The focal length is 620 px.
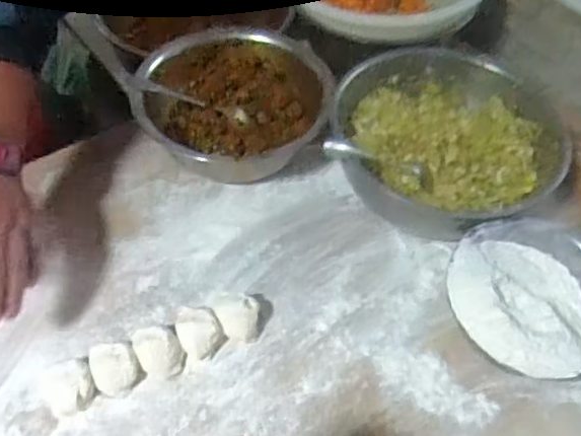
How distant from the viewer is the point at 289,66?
857 mm

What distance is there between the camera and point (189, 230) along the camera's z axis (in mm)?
747

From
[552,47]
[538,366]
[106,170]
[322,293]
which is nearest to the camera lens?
[538,366]

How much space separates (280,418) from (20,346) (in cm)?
28.8

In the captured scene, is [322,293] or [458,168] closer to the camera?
[322,293]

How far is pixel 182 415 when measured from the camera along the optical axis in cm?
62.2

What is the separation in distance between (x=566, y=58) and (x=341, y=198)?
42.0 centimetres

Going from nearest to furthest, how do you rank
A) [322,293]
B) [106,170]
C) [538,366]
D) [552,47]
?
1. [538,366]
2. [322,293]
3. [106,170]
4. [552,47]

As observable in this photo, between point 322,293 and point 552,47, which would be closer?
point 322,293

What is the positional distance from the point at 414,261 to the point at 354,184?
0.12 m

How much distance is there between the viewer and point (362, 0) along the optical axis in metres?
0.96

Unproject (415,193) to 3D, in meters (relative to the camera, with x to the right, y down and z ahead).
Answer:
(0.155, -0.031, 0.780)

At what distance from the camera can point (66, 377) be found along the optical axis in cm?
59.6

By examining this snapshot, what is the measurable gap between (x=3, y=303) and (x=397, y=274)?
1.408 feet

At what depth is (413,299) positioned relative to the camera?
0.71 m

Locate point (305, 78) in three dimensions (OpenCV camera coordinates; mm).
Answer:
(21, -192, 855)

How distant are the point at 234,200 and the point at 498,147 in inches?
13.69

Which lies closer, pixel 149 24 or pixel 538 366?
pixel 538 366

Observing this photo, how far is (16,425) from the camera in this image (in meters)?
0.61

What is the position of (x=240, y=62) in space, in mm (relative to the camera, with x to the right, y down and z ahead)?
(-68, -213, 849)

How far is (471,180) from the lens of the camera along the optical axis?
0.81 m

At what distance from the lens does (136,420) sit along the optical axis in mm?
618

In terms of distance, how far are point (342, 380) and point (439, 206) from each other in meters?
0.25
